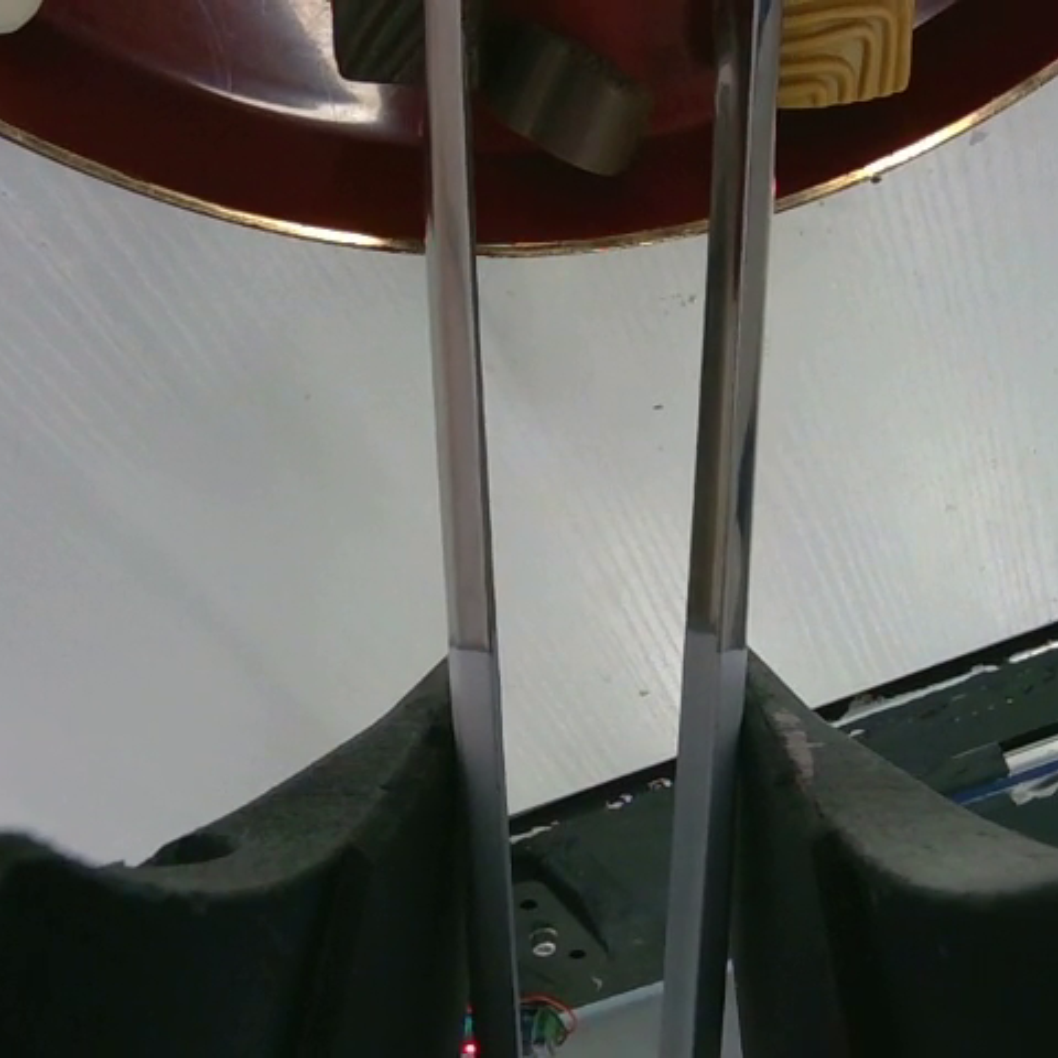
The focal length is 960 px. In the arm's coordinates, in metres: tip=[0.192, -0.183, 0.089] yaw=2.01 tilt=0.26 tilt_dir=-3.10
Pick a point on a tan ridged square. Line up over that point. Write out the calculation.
Tan ridged square: pixel (862, 56)
Going straight down, the gripper lands at: (566, 396)
Error right in the image ~ 0.047 m
Error up in the image ~ 0.075 m
Image right, in the arm's axes = (cos(yaw), sin(yaw)) = (cos(2.01), sin(2.01)) = (-0.425, 0.905)
Image up, in the arm's axes = (-sin(yaw), cos(yaw)) = (-0.905, -0.425)
Move = error right * image right + error up * image up = 0.047 * (-0.425, 0.905) + 0.075 * (-0.905, -0.425) = (-0.088, 0.011) m
New position = tip + move = (0.192, -0.183) + (-0.088, 0.011) = (0.104, -0.172) m
Length of the move = sqrt((-0.088)**2 + 0.011**2) = 0.089 m
Lined up to begin with (within 0.02 m)? 0.089 >= 0.02, so no
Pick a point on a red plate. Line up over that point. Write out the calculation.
Red plate: pixel (188, 98)
Going straight down, the gripper lands at: (566, 396)
Error right in the image ~ -0.062 m
Error up in the image ~ 0.067 m
Image right, in the arm's axes = (cos(yaw), sin(yaw)) = (cos(2.01), sin(2.01)) = (-0.425, 0.905)
Image up, in the arm's axes = (-sin(yaw), cos(yaw)) = (-0.905, -0.425)
Move = error right * image right + error up * image up = -0.062 * (-0.425, 0.905) + 0.067 * (-0.905, -0.425) = (-0.034, -0.085) m
New position = tip + move = (0.192, -0.183) + (-0.034, -0.085) = (0.158, -0.268) m
Length of the move = sqrt((-0.034)**2 + (-0.085)**2) = 0.092 m
Lined up to begin with (within 0.02 m)? 0.092 >= 0.02, so no
